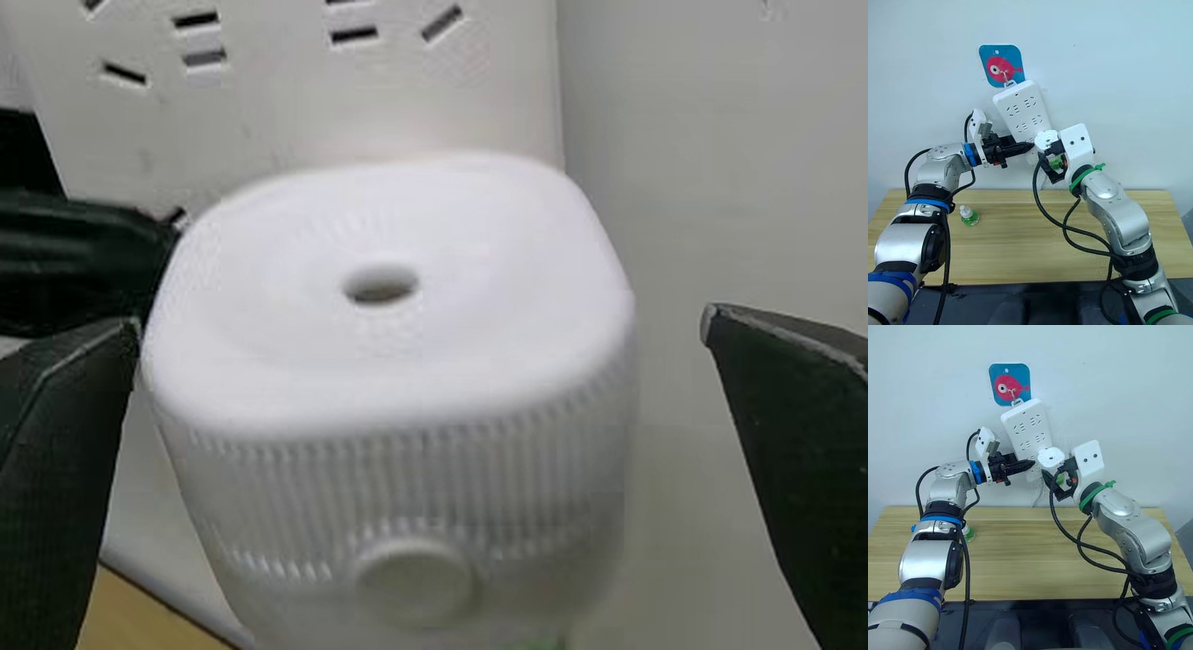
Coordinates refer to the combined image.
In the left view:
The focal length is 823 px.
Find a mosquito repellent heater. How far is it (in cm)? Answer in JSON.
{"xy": [385, 383], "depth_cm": 8.0}
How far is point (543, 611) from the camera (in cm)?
8.9
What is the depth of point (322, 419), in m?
0.079
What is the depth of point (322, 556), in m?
0.085
